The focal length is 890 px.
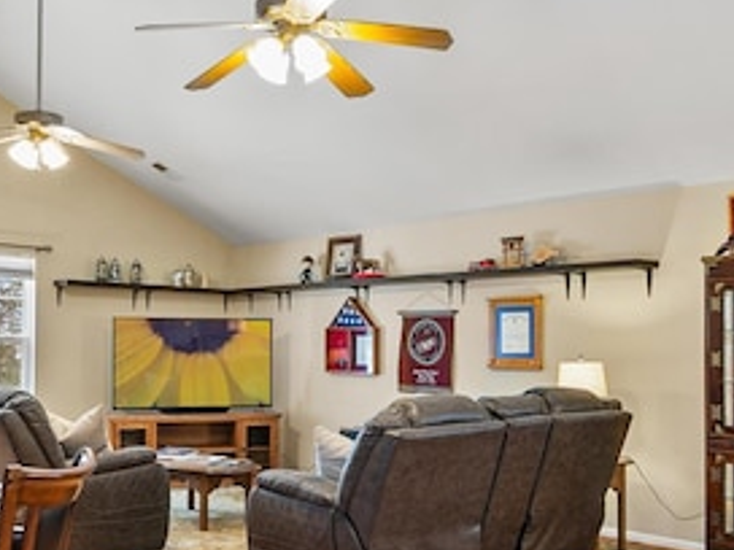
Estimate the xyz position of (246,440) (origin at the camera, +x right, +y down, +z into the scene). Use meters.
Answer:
(-1.13, 1.56, 8.15)

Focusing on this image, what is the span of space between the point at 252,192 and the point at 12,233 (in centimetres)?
210

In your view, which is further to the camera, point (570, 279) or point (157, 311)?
point (157, 311)

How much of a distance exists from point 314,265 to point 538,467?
13.5ft

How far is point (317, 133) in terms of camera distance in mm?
6752

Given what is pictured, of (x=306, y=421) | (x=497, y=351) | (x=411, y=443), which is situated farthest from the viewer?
(x=306, y=421)

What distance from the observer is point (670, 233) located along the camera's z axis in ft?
20.1

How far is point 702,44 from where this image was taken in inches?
190

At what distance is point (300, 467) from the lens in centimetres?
829

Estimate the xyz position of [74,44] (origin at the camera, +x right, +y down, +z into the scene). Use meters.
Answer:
(-2.14, -1.65, 6.55)

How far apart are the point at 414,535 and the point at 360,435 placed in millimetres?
593

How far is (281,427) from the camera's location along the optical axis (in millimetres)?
8515

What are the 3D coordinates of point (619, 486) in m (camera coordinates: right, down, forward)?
(1.59, 1.36, 5.70)

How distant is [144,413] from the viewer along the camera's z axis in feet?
25.4

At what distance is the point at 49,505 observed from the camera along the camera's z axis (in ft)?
8.11

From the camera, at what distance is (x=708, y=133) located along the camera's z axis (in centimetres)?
549

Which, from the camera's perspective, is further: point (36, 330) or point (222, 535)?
point (36, 330)

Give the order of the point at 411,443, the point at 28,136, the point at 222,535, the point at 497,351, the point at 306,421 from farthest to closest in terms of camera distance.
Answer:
the point at 306,421
the point at 497,351
the point at 222,535
the point at 28,136
the point at 411,443

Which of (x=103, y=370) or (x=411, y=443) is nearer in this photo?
(x=411, y=443)

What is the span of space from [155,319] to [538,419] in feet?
14.5

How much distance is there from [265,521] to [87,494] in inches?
48.9

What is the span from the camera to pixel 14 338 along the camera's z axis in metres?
7.59

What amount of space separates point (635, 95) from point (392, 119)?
1668 millimetres
